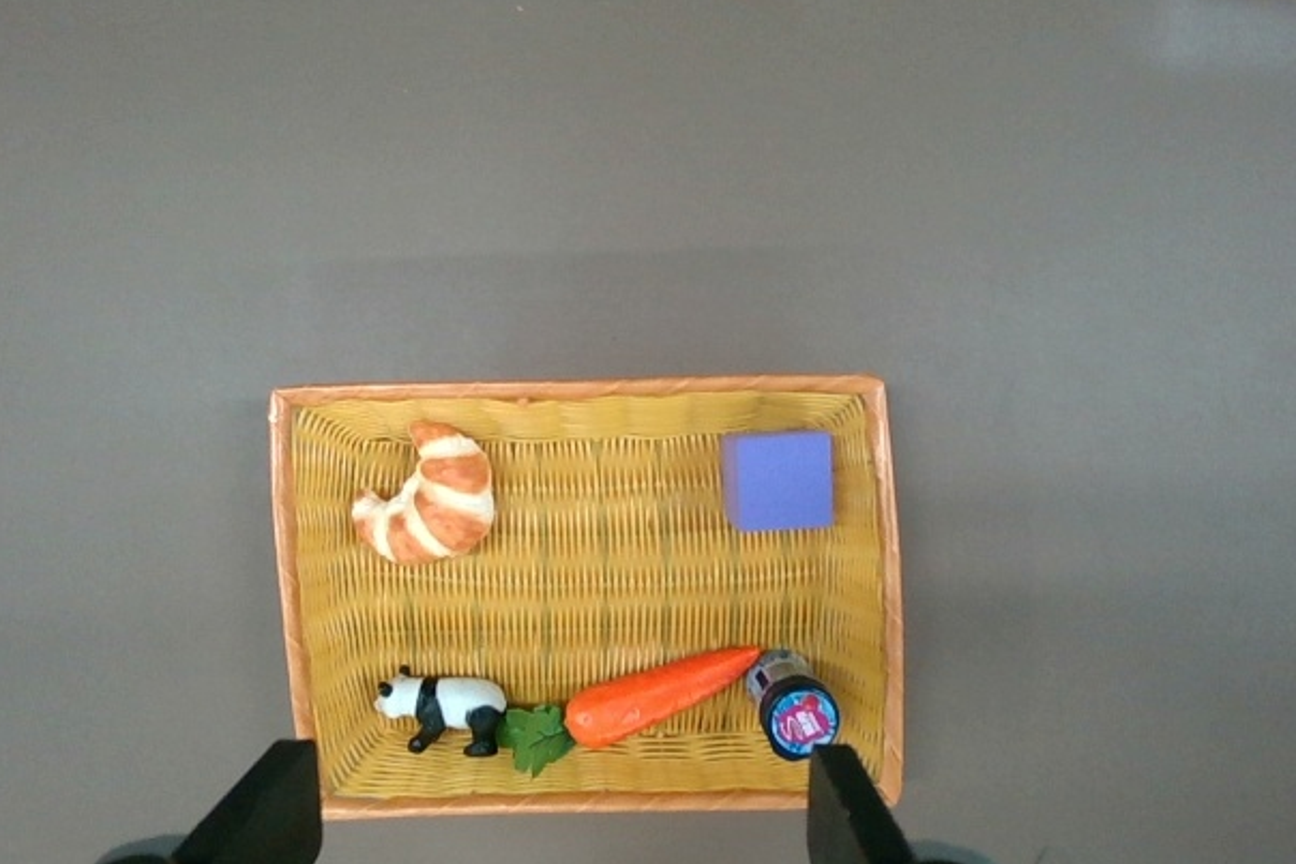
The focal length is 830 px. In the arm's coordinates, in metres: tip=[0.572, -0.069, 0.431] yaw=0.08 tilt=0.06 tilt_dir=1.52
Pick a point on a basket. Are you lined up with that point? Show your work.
Basket: at (612, 567)
Where the gripper would land: (598, 551)
Error right in the image ≈ 0.010 m
Error up in the image ≈ -0.011 m
Image right, in the arm's axes = (cos(yaw), sin(yaw)) = (cos(0.08), sin(0.08)) = (0.997, 0.080)
Image up, in the arm's axes = (-sin(yaw), cos(yaw)) = (-0.080, 0.997)
Move = error right × image right + error up × image up = 0.010 × (0.997, 0.080) + (-0.011) × (-0.080, 0.997) = (0.011, -0.010) m
Target = tip + move = (0.572, -0.069) + (0.011, -0.010) = (0.583, -0.079) m
Length of the move = √(0.011² + (-0.010)²) = 0.015 m
Lined up (within 0.02 m)? 0.015 < 0.02, so yes
